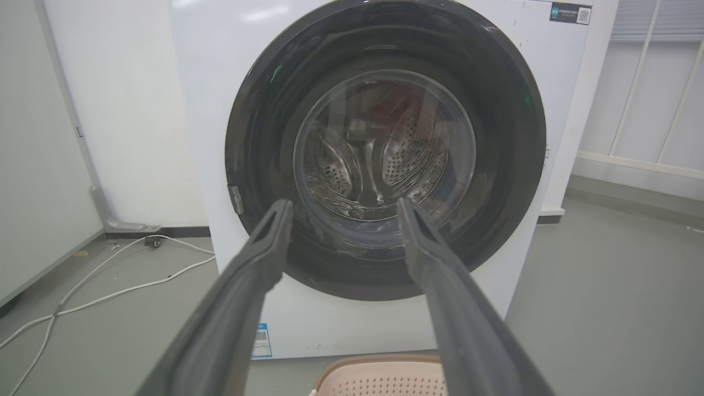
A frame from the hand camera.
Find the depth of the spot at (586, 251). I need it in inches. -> 40.4
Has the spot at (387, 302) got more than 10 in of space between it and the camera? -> yep
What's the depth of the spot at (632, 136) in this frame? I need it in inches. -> 57.0
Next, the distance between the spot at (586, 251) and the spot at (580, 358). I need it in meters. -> 0.562
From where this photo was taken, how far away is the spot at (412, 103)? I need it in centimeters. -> 43.9
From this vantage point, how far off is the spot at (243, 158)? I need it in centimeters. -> 39.2
